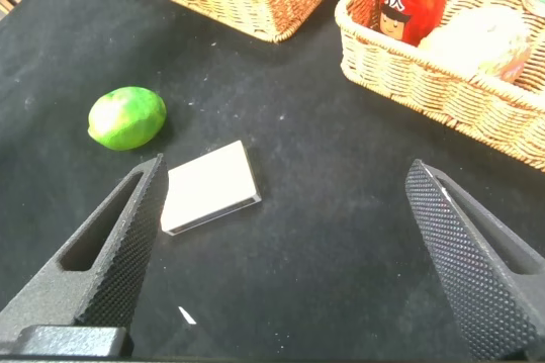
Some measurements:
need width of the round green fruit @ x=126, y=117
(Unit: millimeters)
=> 80 millimetres
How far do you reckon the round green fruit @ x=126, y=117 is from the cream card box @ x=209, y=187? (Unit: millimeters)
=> 117 millimetres
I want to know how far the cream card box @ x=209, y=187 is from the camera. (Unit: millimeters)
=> 312 millimetres
